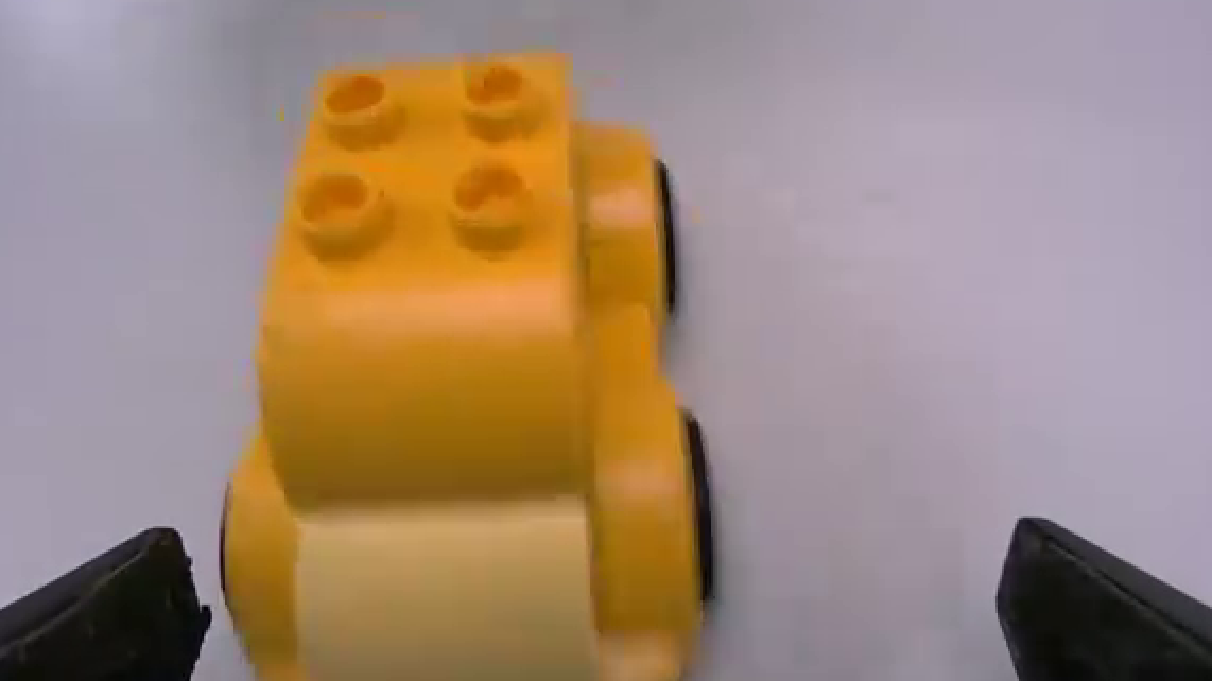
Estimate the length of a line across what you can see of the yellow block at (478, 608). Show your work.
Real span ≈ 3.2 cm
Endpoints: (299, 620), (592, 601)
Span in pixels = sqrt((592 - 299)^2 + (620 - 601)^2) = 294 px
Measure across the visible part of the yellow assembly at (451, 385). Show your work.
Real span ≈ 4.7 cm
Endpoints: (263, 392), (666, 378)
Span in pixels = sqrt((666 - 263)^2 + (392 - 378)^2) = 403 px
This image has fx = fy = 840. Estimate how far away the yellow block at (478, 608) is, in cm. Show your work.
Depth = focal length * real span / span in pixels = 840 * 3.2 / 294 = 9.1 cm
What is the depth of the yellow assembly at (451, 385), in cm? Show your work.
Depth = focal length * real span / span in pixels = 840 * 4.7 / 403 = 9.8 cm
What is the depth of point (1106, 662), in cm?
7.5
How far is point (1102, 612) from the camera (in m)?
0.08
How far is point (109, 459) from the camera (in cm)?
14.1
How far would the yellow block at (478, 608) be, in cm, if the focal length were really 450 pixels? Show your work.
Depth = focal length * real span / span in pixels = 450 * 3.2 / 294 = 4.9 cm
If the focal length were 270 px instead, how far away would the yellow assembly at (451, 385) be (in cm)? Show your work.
Depth = focal length * real span / span in pixels = 270 * 4.7 / 403 = 3.1 cm
